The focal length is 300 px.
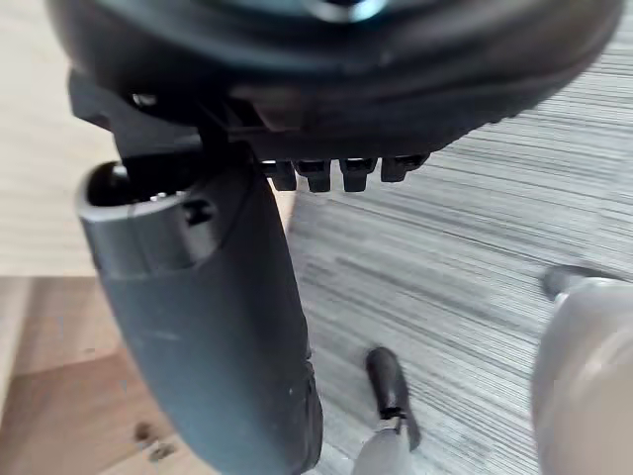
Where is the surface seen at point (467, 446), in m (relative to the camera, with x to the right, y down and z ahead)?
(0.275, 0.392, 0.568)

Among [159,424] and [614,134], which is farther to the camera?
[159,424]

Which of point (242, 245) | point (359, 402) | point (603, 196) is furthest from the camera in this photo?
point (359, 402)

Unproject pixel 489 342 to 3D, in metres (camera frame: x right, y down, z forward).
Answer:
(0.316, 0.193, 0.569)

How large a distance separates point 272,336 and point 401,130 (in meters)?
0.055

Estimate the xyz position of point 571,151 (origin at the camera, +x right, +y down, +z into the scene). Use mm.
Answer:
(450, -162, 541)

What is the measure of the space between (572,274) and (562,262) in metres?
0.029

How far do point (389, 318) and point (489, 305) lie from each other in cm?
19.7

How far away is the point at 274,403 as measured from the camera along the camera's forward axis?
0.250 ft

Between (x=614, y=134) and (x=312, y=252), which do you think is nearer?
(x=614, y=134)

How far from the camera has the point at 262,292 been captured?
0.219ft

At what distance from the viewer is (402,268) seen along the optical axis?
65.3cm

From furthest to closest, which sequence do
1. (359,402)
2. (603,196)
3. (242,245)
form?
1. (359,402)
2. (603,196)
3. (242,245)

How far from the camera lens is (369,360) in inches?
25.38

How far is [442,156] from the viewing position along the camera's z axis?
0.640 metres

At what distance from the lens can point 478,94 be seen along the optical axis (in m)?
0.053

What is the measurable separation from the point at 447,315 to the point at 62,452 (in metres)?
0.761

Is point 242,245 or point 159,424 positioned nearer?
point 242,245

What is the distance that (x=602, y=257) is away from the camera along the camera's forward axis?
0.507 metres

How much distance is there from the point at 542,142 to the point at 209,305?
2.274 ft

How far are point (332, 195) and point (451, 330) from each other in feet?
1.319

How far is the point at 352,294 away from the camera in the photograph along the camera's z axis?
69.8cm

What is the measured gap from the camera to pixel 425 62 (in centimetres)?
4.8
